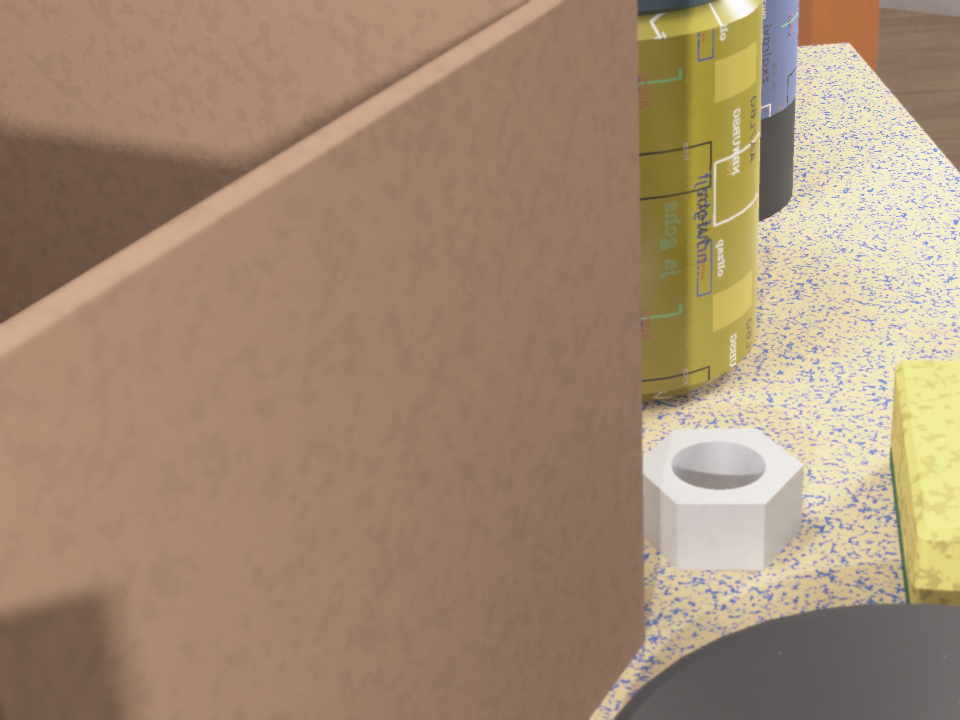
Prompt: What is the depth value of the nut at (721, 515) (meters)? Roughly is fine.
Response: approx. 0.45 m

Prompt: How far from the camera would you say the spot at (82, 23) is (meters)? Roughly is fine.
Response: approx. 0.43 m

Prompt: If I drew a straight line from the spot at (726, 86) to the nut at (721, 515), how long would it be (meters)? Roughly is fine.
Response: approx. 0.13 m

Prompt: quick check: the spot at (726, 86) or the spot at (199, 190) closer to cam?
Response: the spot at (199, 190)

Prompt: How far does the spot at (64, 174) lie from the point of view of this shot (meters)? Roughly is fine.
Response: approx. 0.45 m

Prompt: The spot at (950, 287) is how far from the camera (meters)? Roughly is fine.
Response: approx. 0.60 m

Prompt: Roughly how far is the spot at (110, 134) from the spot at (64, 174) in the actual scene (meters)? Roughly is fine.
Response: approx. 0.02 m

